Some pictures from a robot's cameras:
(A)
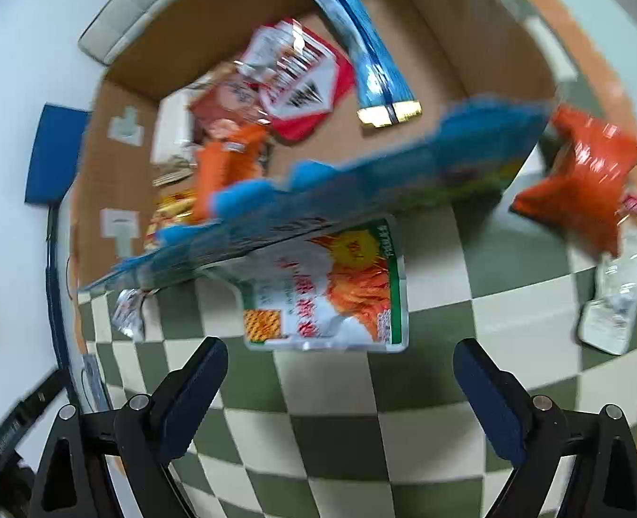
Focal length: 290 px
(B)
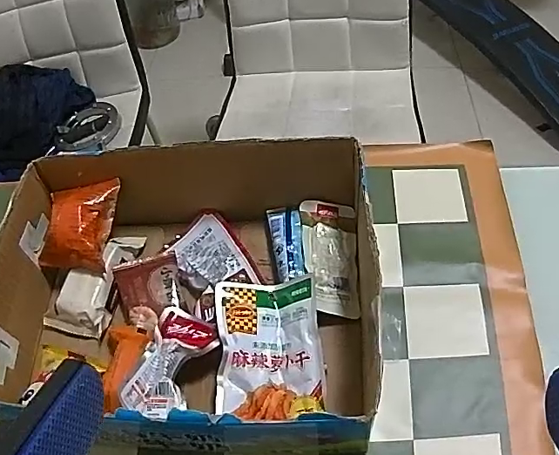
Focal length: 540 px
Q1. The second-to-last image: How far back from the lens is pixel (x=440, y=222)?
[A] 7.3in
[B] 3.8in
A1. [A] 7.3in

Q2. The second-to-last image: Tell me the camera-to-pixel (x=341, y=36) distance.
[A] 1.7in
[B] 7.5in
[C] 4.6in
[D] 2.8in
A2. [B] 7.5in

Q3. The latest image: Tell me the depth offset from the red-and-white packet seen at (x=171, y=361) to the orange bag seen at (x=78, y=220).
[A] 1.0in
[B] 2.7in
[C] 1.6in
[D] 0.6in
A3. [B] 2.7in

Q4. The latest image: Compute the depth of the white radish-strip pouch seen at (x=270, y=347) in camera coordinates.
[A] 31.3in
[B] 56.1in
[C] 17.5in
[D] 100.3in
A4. [C] 17.5in

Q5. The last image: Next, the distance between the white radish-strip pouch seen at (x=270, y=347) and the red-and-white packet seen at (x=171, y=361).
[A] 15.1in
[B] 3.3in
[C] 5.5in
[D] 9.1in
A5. [B] 3.3in

